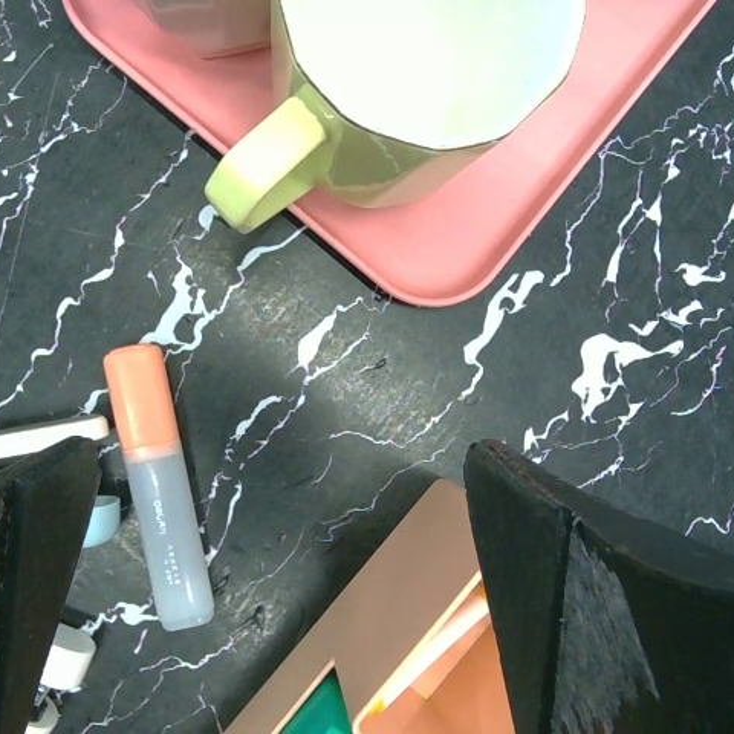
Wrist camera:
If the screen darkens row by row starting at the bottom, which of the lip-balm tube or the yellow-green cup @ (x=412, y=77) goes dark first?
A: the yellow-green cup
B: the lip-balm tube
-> B
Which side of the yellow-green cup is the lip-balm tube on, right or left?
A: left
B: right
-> A
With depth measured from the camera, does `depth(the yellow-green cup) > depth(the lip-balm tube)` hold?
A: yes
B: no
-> B
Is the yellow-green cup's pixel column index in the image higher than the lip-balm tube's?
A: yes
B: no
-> A
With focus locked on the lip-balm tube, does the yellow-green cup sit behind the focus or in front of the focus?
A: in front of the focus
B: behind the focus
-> A
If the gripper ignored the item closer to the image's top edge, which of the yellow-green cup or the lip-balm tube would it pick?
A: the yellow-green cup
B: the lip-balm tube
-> B
